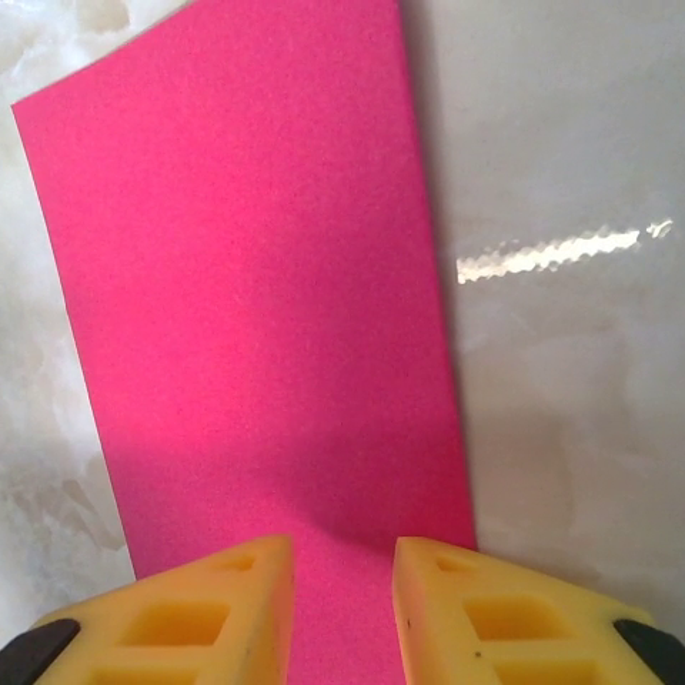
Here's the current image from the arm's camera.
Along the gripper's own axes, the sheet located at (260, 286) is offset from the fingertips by 15 mm to the left, 41 mm up and 20 mm forward.
